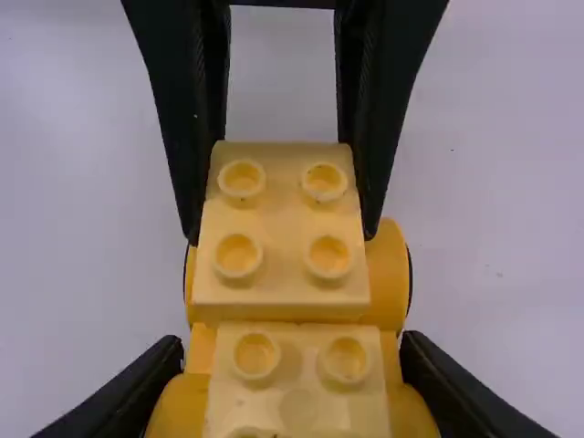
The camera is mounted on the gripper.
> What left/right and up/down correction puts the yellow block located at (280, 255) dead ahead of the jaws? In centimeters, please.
left by 0.3 / up by 3.8
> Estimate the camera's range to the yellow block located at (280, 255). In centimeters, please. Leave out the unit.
6.8
